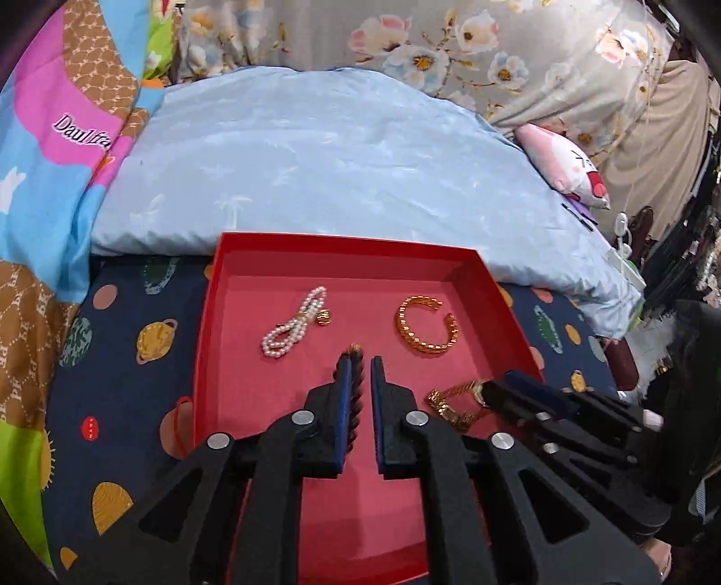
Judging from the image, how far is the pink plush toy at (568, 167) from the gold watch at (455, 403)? Somewhere around 36.9 inches.
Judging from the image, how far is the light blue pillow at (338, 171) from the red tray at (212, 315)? Somewhere around 9.1 inches.
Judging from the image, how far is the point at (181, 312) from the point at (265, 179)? Somewhere around 6.4 inches.
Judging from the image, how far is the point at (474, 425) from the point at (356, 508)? Somewhere around 4.3 inches.
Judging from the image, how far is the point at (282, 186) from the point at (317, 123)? Somewhere around 9.6 inches.
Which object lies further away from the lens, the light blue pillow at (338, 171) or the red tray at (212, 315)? That's the light blue pillow.
